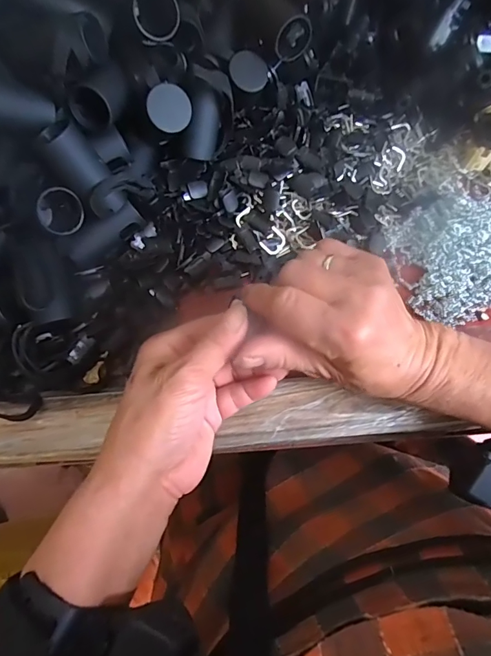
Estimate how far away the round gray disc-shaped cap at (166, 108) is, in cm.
29.2
